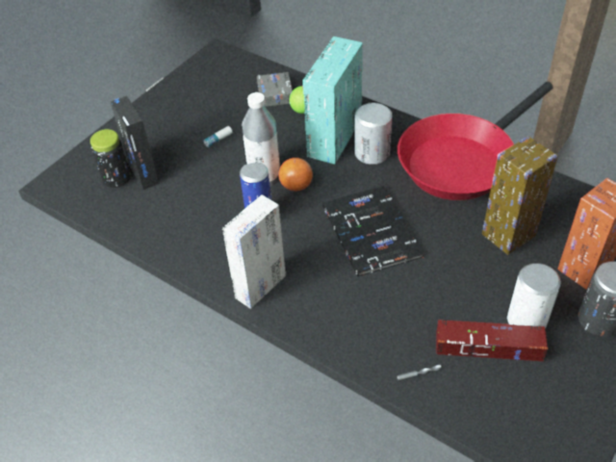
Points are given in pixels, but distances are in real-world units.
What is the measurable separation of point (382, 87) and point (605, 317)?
2.099 m

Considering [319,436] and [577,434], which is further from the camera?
[319,436]

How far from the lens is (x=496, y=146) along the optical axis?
158.9 centimetres

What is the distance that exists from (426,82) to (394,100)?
0.187 m

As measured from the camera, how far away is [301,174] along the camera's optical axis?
1.506 metres

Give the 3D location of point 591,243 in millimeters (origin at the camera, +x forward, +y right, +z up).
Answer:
(1284, 482, -22)

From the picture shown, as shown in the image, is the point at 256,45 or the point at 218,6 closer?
the point at 256,45

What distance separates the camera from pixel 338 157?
5.268 ft

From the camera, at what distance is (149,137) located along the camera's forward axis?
1.679m

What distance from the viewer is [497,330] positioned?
4.125ft

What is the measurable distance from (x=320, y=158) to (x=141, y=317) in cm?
110.8

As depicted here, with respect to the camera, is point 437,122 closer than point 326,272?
No

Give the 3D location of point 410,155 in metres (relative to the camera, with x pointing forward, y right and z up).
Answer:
(1.595, 0.216, 0.160)

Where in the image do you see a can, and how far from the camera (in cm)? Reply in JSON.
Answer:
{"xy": [534, 295], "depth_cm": 121.0}

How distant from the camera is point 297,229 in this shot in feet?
4.849

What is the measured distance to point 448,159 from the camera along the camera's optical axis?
1.588m

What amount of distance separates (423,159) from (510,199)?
302 millimetres

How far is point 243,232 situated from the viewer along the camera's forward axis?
1.221m
